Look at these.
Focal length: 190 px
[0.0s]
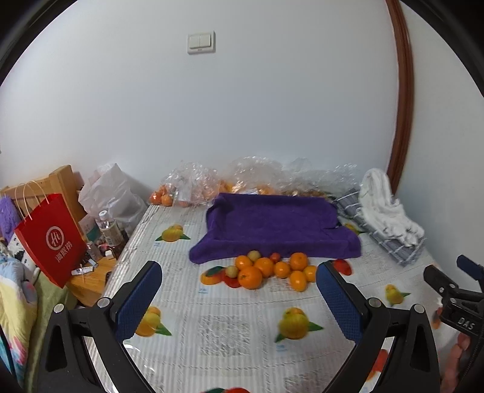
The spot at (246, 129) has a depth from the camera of 0.565 m.
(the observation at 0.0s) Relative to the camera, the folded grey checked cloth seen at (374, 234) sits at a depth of 0.411 m.
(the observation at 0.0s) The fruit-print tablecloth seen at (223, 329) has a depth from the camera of 0.246 m.
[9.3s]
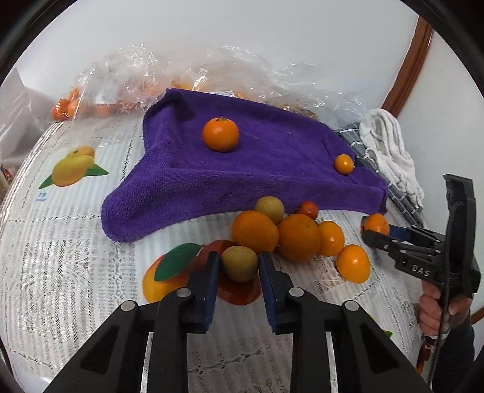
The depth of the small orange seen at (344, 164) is 0.264 m.
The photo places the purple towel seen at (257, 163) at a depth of 0.215 m.
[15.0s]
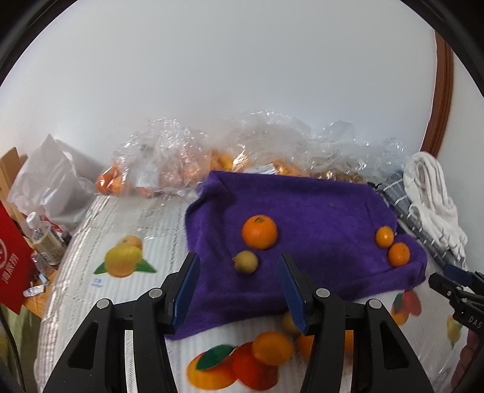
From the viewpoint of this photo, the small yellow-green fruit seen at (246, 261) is 0.189 m away.
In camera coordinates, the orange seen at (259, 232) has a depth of 0.208 m.
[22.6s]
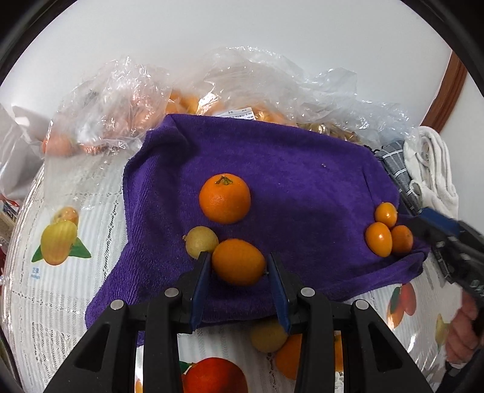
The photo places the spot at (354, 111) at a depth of 0.229 m.
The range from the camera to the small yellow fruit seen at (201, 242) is 0.125 m.
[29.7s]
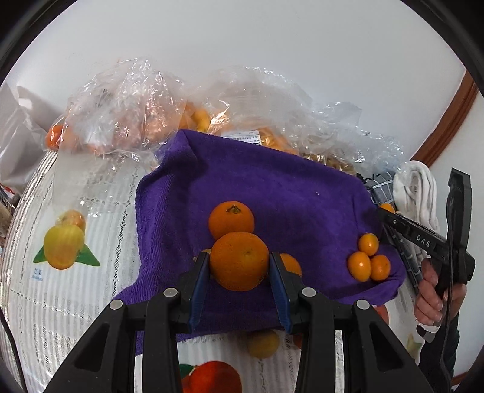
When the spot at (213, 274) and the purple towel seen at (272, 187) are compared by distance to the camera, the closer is the spot at (213, 274).
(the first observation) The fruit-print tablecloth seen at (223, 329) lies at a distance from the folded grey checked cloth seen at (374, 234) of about 0.449 m.
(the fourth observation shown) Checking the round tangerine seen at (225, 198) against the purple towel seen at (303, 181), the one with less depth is the round tangerine.
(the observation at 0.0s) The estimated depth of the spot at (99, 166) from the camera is 0.605 m.
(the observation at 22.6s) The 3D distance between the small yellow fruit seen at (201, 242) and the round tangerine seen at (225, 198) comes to 0.037 m.
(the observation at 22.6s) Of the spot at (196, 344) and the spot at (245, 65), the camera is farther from the spot at (245, 65).
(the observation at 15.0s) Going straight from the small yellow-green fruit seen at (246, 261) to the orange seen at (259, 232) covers 0.038 m.
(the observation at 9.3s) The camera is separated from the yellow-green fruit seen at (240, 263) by 0.107 m.
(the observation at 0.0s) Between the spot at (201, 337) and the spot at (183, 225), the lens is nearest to the spot at (201, 337).
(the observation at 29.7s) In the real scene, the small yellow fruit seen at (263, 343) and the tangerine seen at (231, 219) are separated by 0.106 m, point to point.
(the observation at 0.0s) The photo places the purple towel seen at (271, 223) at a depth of 0.485 m.
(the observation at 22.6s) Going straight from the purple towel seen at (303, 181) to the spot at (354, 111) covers 0.169 m.
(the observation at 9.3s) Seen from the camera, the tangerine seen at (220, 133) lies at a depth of 0.187 m.
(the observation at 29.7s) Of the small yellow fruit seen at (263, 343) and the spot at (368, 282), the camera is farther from the spot at (368, 282).
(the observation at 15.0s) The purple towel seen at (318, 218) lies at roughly 0.280 m from the camera.
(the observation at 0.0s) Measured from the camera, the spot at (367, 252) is 0.387 m away.
